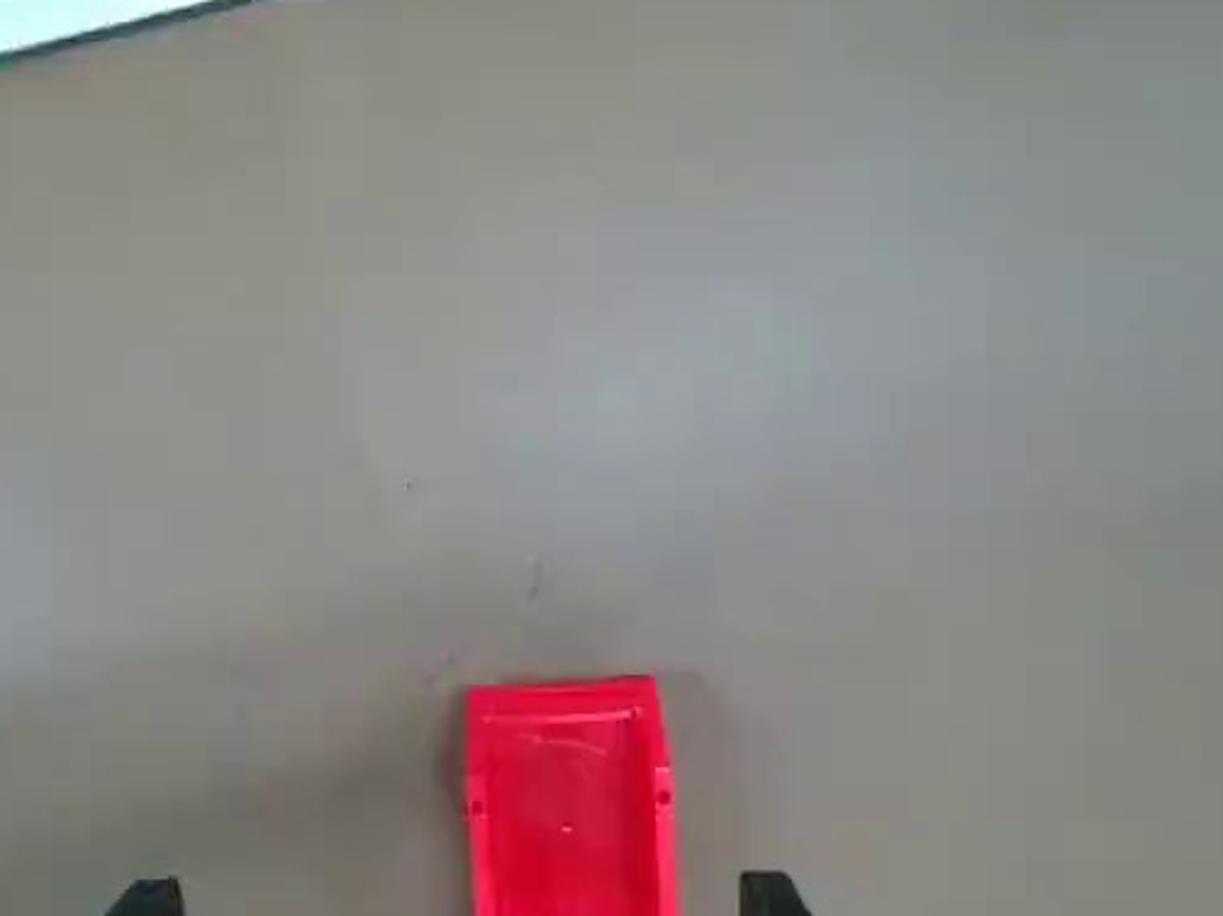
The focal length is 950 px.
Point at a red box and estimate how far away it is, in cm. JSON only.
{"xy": [573, 844], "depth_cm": 57.1}
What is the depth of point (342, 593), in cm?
57.8
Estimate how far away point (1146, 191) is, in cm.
54.8
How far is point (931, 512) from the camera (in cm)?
56.4
